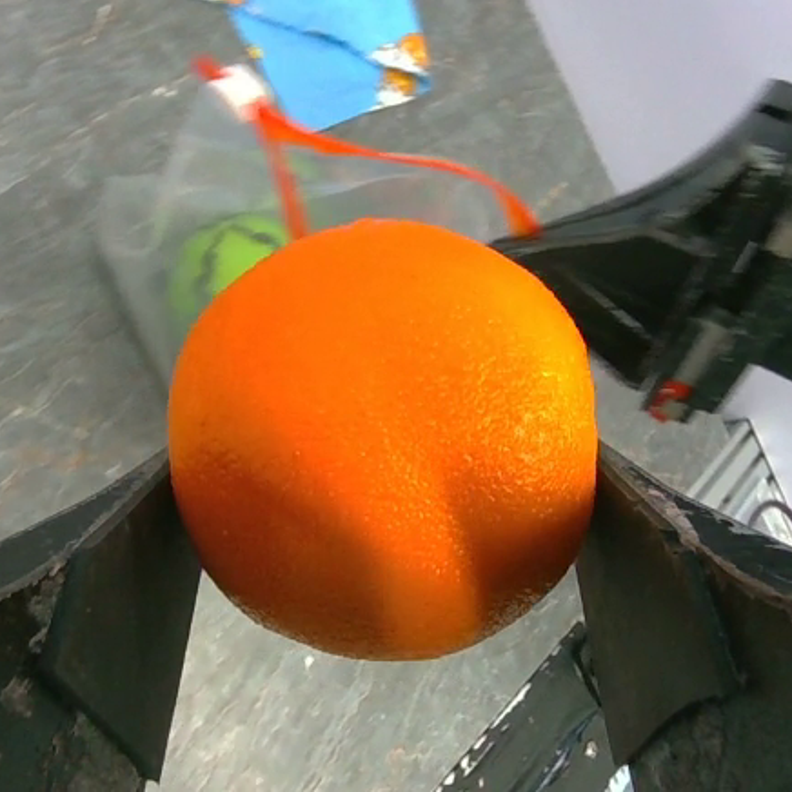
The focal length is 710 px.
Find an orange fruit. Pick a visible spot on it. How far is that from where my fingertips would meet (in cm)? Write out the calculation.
Where the fingertips would meet: at (386, 446), depth ≈ 14.9 cm
Orange fruit: at (384, 429), depth ≈ 10.2 cm
Ahead = object depth - fingertip depth = 10.2 - 14.9 = -4.7 cm
Right of the fingertips ≈ 0.0 cm
Down from the fingertips ≈ -0.8 cm
Straight-line distance = sqrt(ahead^2 + right^2 + down^2) = sqrt((-4.7)^2 + 0.0^2 + (-0.8)^2) = 4.8 cm
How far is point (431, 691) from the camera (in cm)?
47.6
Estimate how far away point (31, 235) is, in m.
0.39
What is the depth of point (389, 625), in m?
0.11
